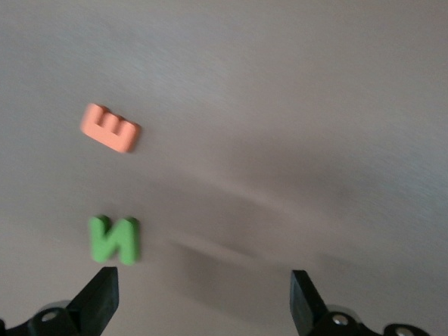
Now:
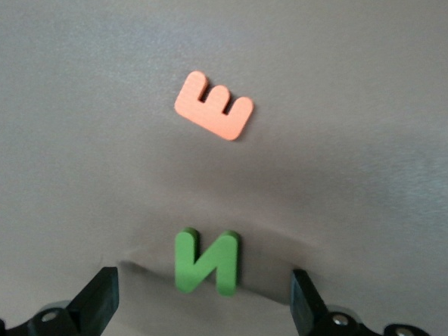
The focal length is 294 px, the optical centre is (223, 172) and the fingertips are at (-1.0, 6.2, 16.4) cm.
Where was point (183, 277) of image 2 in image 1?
[97, 251]
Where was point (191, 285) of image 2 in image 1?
[104, 257]
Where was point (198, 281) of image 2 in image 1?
[109, 253]
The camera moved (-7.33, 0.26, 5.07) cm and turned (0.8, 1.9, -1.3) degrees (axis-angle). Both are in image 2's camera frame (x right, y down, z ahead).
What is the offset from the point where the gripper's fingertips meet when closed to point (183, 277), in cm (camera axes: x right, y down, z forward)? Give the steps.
In image 1: (97, 251)
Lens distortion: small
Without the rotation = (97, 251) rotated by (-0.8, -1.9, 1.3) degrees = (83, 254)
Disparity in x = 83 − 183 = -100 px
Pixels from centre = 83 − 223 = -140 px
Depth = (focal length × move right − pixels from centre × move ahead) / disparity = (294 × (-7.33) − (-140) × 5.07) / (-100) = (-2155.02 − (-709.8)) / (-100) = -1445.22 / (-100) = 14.5 cm
Right of the camera = (x − centre x) × depth / focal length = (183 − 223) × 14.5 / 294 = -2.0 cm
Down from the camera = (y − centre y) × depth / focal length = (277 − 172) × 14.5 / 294 = 5.2 cm
Offset = (right, down, depth) − fingertips = (-2.0, 5.2, 14.5) − (-1.0, 6.2, 16.4) = (-1.0, -1.0, -1.9) cm
Between the fingers? maybe
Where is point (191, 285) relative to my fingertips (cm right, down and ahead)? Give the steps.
In image 1: (104, 257)
Lens distortion: small
Without the rotation = (104, 257) rotated by (-0.8, -1.9, 1.3) degrees = (90, 260)
Disparity in x = 90 − 191 = -101 px
Pixels from centre = 90 − 223 = -133 px
Depth = (focal length × move right − pixels from centre × move ahead) / disparity = (294 × (-7.33) − (-133) × 5.07) / (-101) = (-2155.02 − (-674.31)) / (-101) = -1480.71 / (-101) = 14.7 cm
Right of the camera = (x − centre x) × depth / focal length = (191 − 223) × 14.7 / 294 = -1.6 cm
Down from the camera = (y − centre y) × depth / focal length = (285 − 172) × 14.7 / 294 = 5.6 cm
Offset = (right, down, depth) − fingertips = (-1.6, 5.6, 14.7) − (-1.0, 6.2, 16.4) = (-0.6, -0.6, -1.7) cm
Between the fingers? yes
